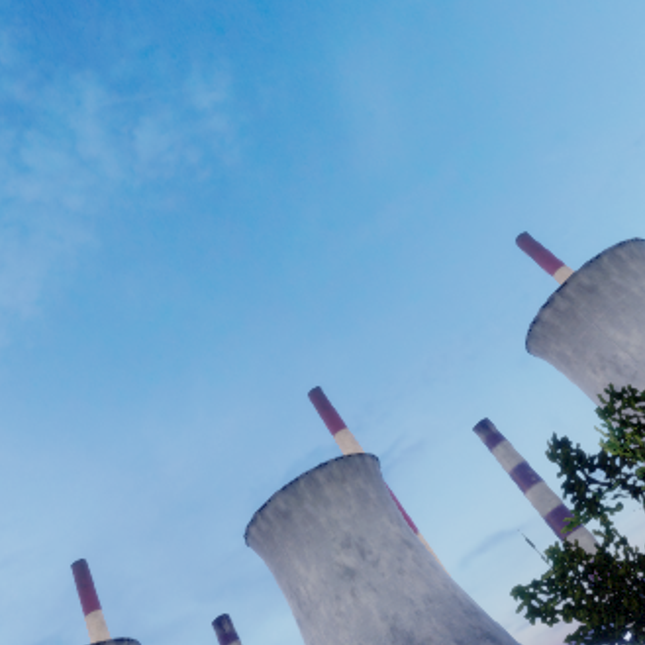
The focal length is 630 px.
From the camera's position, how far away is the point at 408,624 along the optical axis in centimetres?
8246

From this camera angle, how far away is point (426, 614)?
8350 centimetres

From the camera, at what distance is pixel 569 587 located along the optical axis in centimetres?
1590

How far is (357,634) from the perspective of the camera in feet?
274
